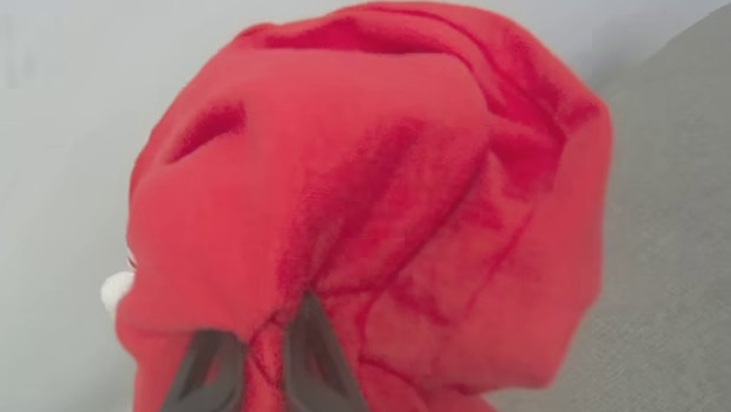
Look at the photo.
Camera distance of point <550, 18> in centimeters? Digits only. 60.2
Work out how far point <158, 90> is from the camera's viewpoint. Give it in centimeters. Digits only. 43.0
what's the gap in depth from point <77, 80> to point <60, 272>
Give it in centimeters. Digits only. 6.2
